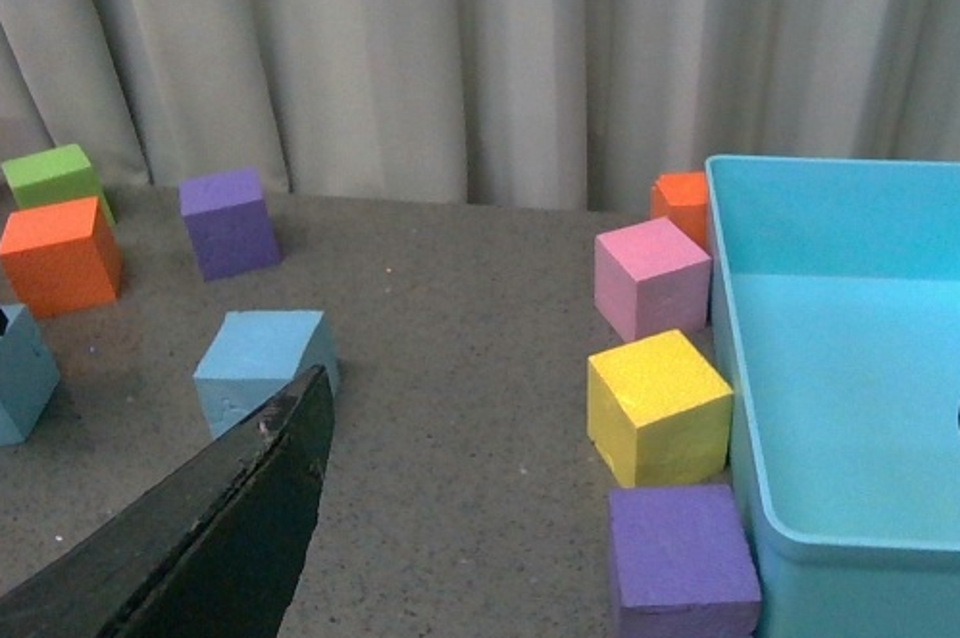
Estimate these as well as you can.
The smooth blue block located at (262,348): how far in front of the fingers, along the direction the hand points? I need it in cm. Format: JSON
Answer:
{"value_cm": 26.3}
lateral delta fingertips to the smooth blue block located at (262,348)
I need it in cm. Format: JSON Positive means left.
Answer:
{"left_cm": 18.4}
